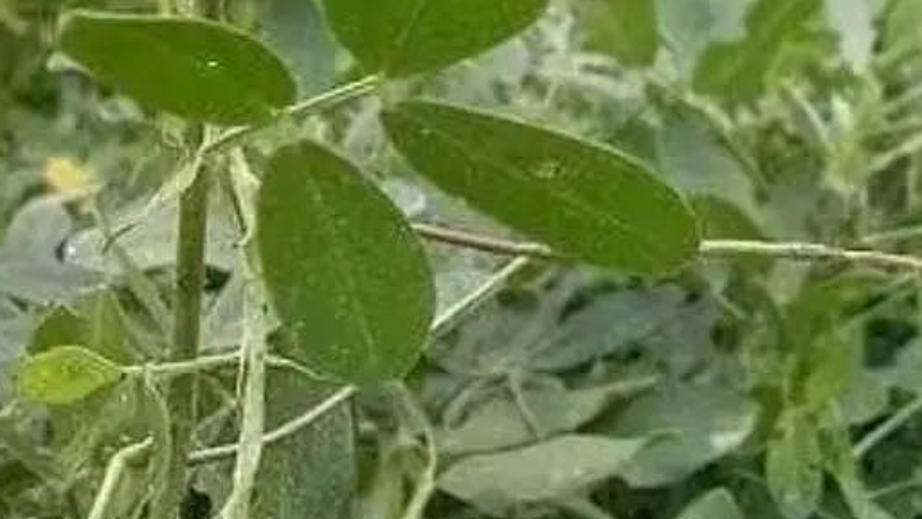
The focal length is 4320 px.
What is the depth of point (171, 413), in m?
0.69
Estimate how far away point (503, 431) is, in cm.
79.1
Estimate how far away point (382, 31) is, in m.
0.55
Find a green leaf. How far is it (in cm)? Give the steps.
Location: (548, 186)
Edges: (384, 116), (697, 251)
Apparent size = √((697 - 384)² + (251 - 116)²) = 341 px
Physical size ≈ 4.5 cm
Depth = focal length · physical size / apparent size = 4320 · 4.5 / 341 = 57.0 cm
